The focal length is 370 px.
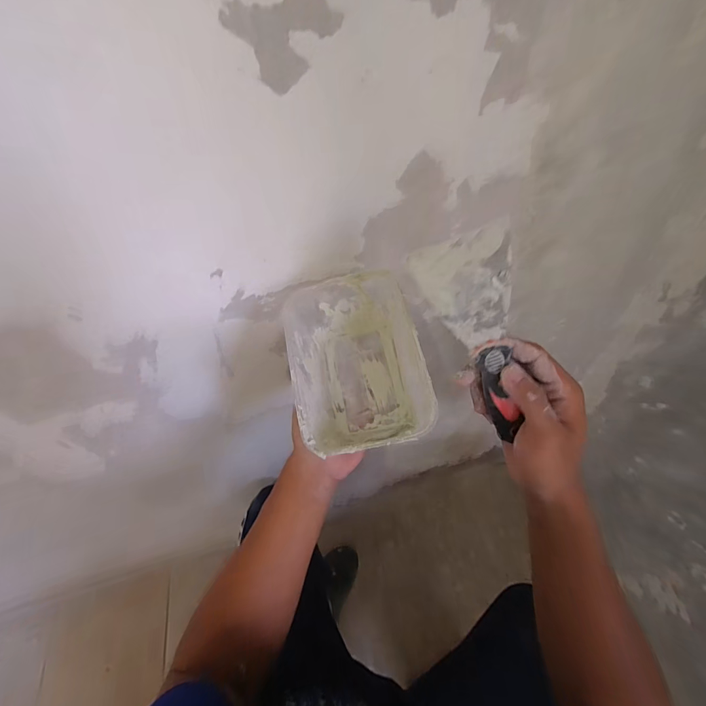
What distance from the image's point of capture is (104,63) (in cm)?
25.0

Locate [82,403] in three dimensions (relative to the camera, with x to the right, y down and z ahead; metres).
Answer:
(-0.349, 0.065, 0.475)

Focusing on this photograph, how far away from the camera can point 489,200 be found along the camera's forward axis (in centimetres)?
40.7

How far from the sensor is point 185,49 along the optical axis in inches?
9.98

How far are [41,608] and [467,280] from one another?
141.7cm

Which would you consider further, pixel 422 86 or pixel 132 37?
pixel 422 86

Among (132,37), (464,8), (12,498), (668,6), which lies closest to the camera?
(132,37)

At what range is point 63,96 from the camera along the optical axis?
0.258 meters

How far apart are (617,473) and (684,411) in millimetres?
238

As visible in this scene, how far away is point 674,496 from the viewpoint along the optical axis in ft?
2.238

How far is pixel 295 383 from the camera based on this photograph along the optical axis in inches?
13.31

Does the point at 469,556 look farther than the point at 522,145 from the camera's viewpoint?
Yes

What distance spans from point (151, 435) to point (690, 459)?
0.901 metres

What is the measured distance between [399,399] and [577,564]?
0.703 feet

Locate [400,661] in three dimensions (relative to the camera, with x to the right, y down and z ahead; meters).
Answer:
(0.125, 0.810, 0.966)

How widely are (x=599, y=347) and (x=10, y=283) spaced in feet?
3.064

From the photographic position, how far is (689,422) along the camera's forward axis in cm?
62.1

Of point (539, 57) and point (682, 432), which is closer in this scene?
point (539, 57)

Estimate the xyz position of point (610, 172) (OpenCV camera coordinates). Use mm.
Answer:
(300, -211, 430)

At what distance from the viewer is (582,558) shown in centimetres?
32.3

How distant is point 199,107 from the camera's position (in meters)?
0.280

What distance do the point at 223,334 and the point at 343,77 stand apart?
29.7 cm

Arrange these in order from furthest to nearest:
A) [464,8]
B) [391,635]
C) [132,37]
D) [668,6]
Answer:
[391,635]
[668,6]
[464,8]
[132,37]
